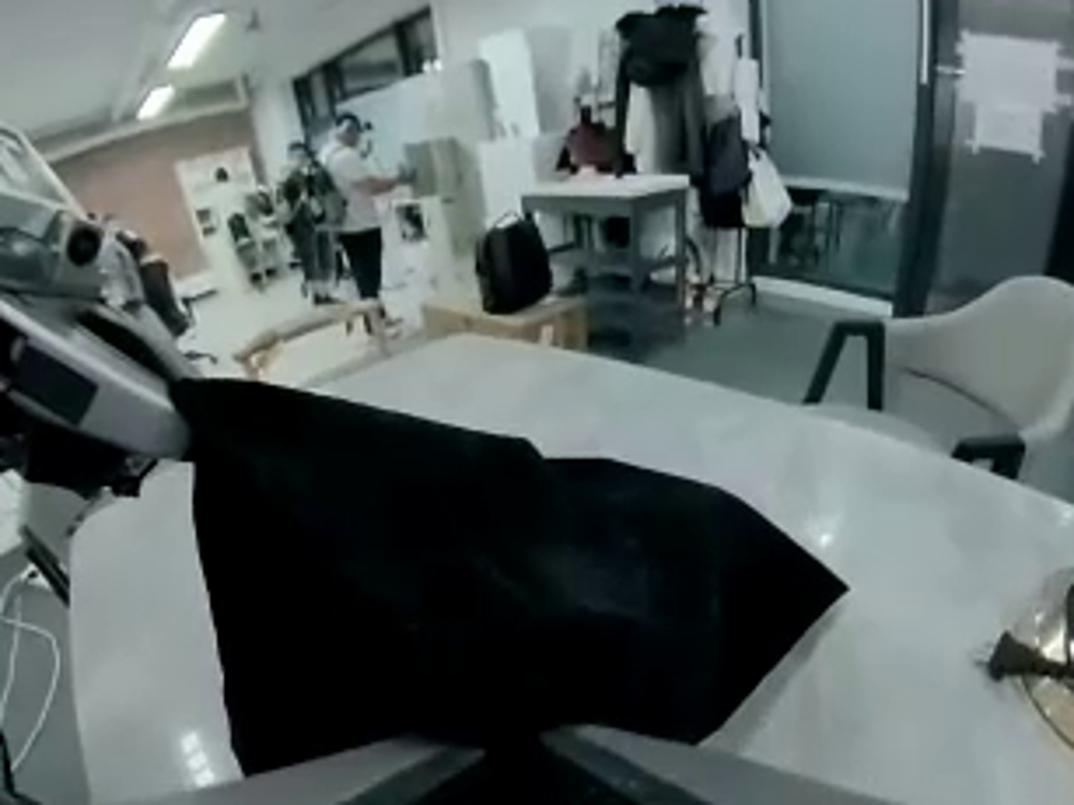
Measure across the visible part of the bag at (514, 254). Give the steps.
Physical size ≈ 41.2 cm
Edge pixels: (514, 218), (514, 313)
Size in the image = 313 − 218 = 95 px
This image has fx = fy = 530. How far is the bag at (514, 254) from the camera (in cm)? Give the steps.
Depth = focal length × physical size ÷ size in the image = 530 × 41.2 ÷ 95 = 229.9 cm
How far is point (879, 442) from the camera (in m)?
0.463
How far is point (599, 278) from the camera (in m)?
2.664
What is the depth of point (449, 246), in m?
3.760
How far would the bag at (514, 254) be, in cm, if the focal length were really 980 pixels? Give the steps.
Depth = focal length × physical size ÷ size in the image = 980 × 41.2 ÷ 95 = 425.0 cm
